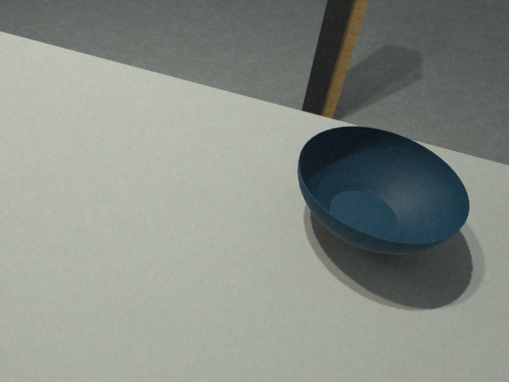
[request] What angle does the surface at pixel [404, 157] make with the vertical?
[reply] 27°
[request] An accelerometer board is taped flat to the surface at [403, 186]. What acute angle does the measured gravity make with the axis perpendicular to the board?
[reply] 40°
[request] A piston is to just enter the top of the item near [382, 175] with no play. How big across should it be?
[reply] 17.5 cm
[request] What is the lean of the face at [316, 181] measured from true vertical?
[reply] 49°
